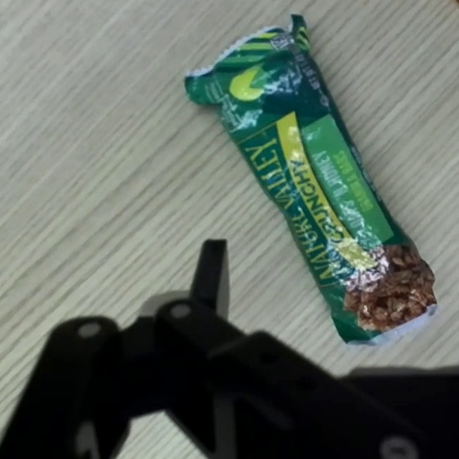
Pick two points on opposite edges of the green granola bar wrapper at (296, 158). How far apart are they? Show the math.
True span ≈ 13.1 cm
Opposite edges: (237, 41), (388, 337)
Span in the image = √((388 - 237)² + (337 - 41)²) = 332 px
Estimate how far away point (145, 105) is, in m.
0.206
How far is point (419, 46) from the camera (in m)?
0.210
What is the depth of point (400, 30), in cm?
20.8
